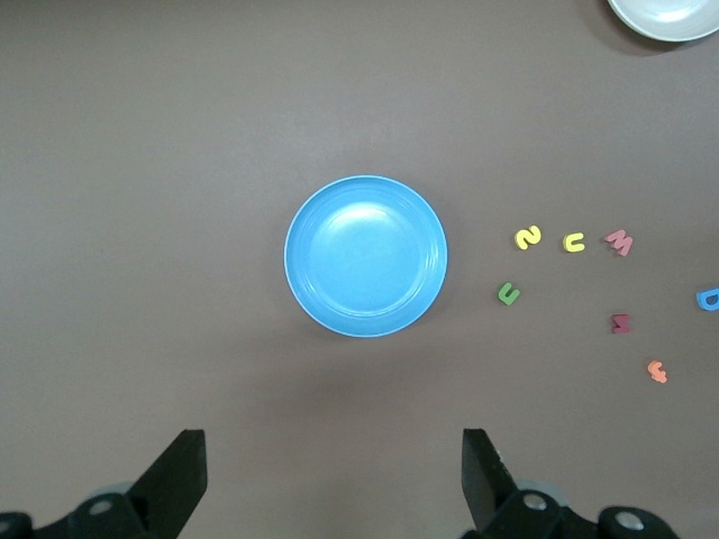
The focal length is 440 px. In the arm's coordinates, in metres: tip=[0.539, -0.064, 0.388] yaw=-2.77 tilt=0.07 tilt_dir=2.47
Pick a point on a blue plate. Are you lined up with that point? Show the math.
Blue plate: at (365, 246)
Where the gripper would land: (343, 278)
Offset right in the image ≈ 0.028 m
Offset up in the image ≈ 0.039 m
Image right, in the arm's axes = (cos(yaw), sin(yaw)) = (cos(-2.77), sin(-2.77)) = (-0.932, -0.363)
Image up, in the arm's axes = (-sin(yaw), cos(yaw)) = (0.363, -0.932)
Move = offset right × image right + offset up × image up = 0.028 × (-0.932, -0.363) + 0.039 × (0.363, -0.932) = (-0.012, -0.047) m
Target = tip + move = (0.539, -0.064) + (-0.012, -0.047) = (0.527, -0.111) m
Length of the move = √((-0.012)² + (-0.047)²) = 0.049 m
Lined up (within 0.02 m)? 0.049 ≥ 0.02, so no
